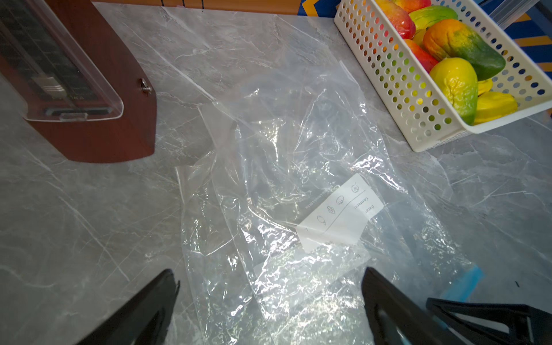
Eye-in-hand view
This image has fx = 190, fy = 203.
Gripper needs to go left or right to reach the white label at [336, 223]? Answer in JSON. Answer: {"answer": "right"}
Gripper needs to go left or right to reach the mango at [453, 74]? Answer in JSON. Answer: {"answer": "right"}
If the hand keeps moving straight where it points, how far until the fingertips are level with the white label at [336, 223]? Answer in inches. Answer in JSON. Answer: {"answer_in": 5.3}
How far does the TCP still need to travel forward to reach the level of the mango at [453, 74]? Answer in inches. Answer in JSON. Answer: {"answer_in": 10.1}
